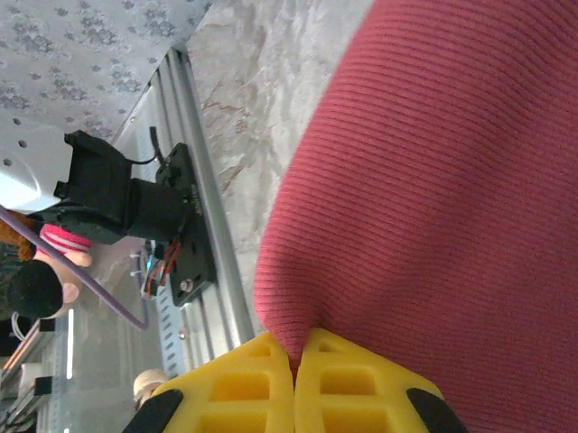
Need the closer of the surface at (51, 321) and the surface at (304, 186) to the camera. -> The surface at (304, 186)
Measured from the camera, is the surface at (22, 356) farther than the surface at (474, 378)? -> Yes
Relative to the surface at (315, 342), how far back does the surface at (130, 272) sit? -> 0.408 m
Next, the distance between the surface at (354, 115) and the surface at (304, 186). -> 0.021 m
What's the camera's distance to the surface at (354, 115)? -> 0.084 m
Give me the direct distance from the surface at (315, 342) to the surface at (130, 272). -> 0.471 m
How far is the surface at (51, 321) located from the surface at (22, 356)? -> 0.125 m
